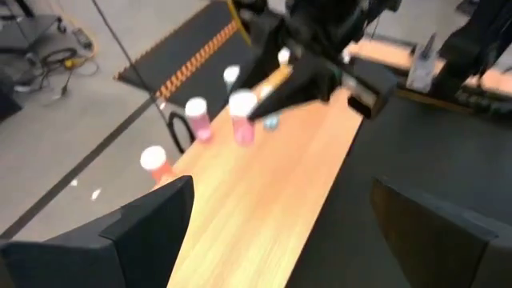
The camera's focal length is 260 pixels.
1. How far left or right of the fingertips is the white cap at (242,98)?
left by 24 mm
2. How far left or right of the fingertips is the pink bottle at (196,108)?
left by 89 mm
3. wrist cam says up or down from the tool axis for the white cap at (242,98)?
up
4. What is the remaining forward travel for the fingers to reach the pink bottle at (196,108)?
227 mm
5. Determine if the end effector, advanced 60 mm along its pointing direction, would still be short of the white cap at (242,98).
yep
